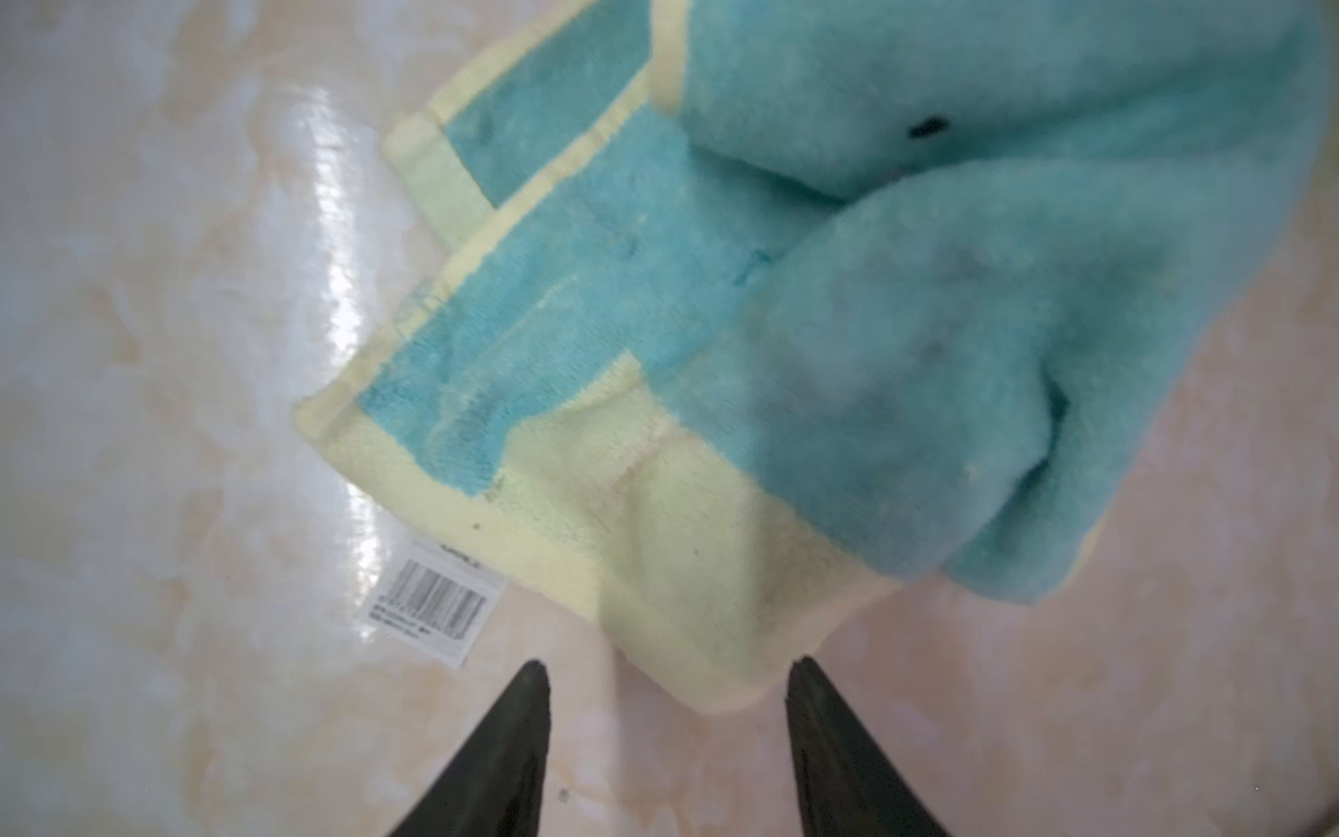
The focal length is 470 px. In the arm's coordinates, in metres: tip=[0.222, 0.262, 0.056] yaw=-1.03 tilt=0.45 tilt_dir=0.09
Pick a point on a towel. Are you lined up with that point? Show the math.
Towel: pixel (783, 358)
Where the gripper would land: (635, 611)
Offset right in the image: about 0.029 m
Offset up in the image: about 0.062 m
Image right, in the arm's axes = (cos(yaw), sin(yaw)) = (cos(-1.03), sin(-1.03)) = (0.515, -0.857)
Image up, in the arm's axes = (-sin(yaw), cos(yaw)) = (0.857, 0.515)
Move = offset right * image right + offset up * image up = 0.029 * (0.515, -0.857) + 0.062 * (0.857, 0.515) = (0.068, 0.007) m
New position = tip + move = (0.222, 0.262) + (0.068, 0.007) = (0.290, 0.269) m
Length of the move = sqrt(0.068^2 + 0.007^2) = 0.068 m
Lined up (within 0.02 m)? 0.068 >= 0.02, so no
